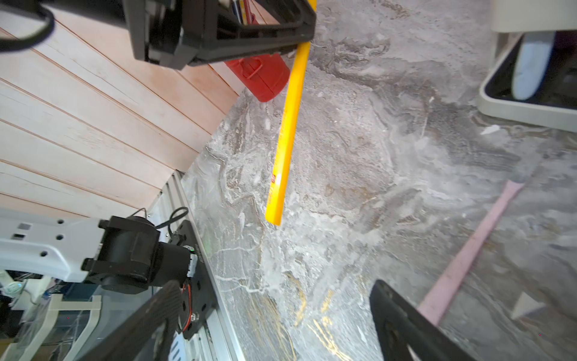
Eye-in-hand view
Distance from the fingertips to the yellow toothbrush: ten centimetres.
